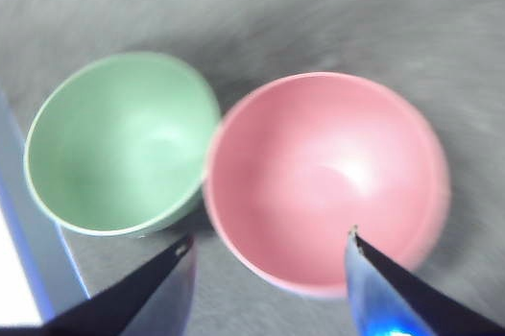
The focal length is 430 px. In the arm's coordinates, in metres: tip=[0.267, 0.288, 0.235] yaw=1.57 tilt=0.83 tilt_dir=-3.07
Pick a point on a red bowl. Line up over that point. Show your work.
Red bowl: at (325, 177)
Spot straight below the gripper: (290, 321)
Gap right in the picture ~ 0.030 m
Gap up in the picture ~ 0.106 m
Picture right, in the arm's axes = (cos(yaw), sin(yaw)) = (cos(1.57), sin(1.57)) = (0.001, 1.000)
Picture up, in the arm's axes = (-sin(yaw), cos(yaw)) = (-1.000, 0.001)
Move = gap right * picture right + gap up * picture up = 0.030 * (0.001, 1.000) + 0.106 * (-1.000, 0.001) = (-0.106, 0.030) m
Goal = tip + move = (0.267, 0.288) + (-0.106, 0.030) = (0.161, 0.318) m
Length of the move = sqrt((-0.106)**2 + 0.030**2) = 0.110 m
Lined up to begin with (within 0.02 m)? 0.110 >= 0.02, so no
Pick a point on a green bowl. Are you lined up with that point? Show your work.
Green bowl: at (121, 139)
Spot straight below the gripper: (290, 321)
Gap right in the picture ~ -0.151 m
Gap up in the picture ~ 0.153 m
Picture right, in the arm's axes = (cos(yaw), sin(yaw)) = (cos(1.57), sin(1.57)) = (0.001, 1.000)
Picture up, in the arm's axes = (-sin(yaw), cos(yaw)) = (-1.000, 0.001)
Move = gap right * picture right + gap up * picture up = -0.151 * (0.001, 1.000) + 0.153 * (-1.000, 0.001) = (-0.153, -0.151) m
Goal = tip + move = (0.267, 0.288) + (-0.153, -0.151) = (0.114, 0.137) m
Length of the move = sqrt((-0.153)**2 + (-0.151)**2) = 0.215 m
Lined up (within 0.02 m)? 0.215 >= 0.02, so no
